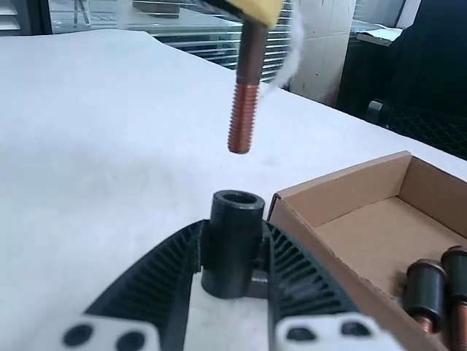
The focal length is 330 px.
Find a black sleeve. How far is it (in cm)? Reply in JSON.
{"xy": [233, 245], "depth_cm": 11.8}
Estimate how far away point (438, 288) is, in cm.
18.5
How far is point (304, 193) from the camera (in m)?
0.212
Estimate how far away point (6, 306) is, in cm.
16.9
